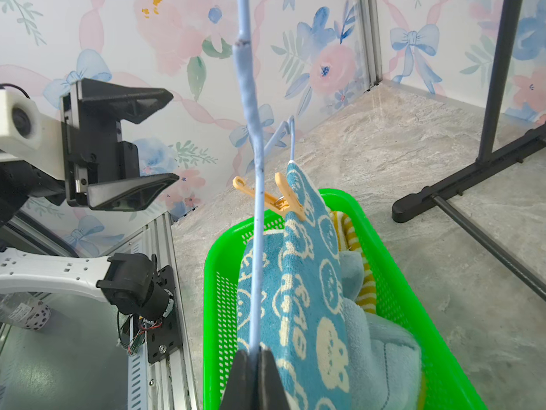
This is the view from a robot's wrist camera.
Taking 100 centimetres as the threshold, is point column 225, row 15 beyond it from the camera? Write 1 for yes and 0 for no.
0
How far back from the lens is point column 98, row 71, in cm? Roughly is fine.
about 54 centimetres
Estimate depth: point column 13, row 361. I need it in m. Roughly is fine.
about 0.61 metres
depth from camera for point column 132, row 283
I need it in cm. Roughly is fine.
about 43 centimetres
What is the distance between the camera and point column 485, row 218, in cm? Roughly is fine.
about 41 centimetres
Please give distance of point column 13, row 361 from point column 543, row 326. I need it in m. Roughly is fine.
about 1.03 metres
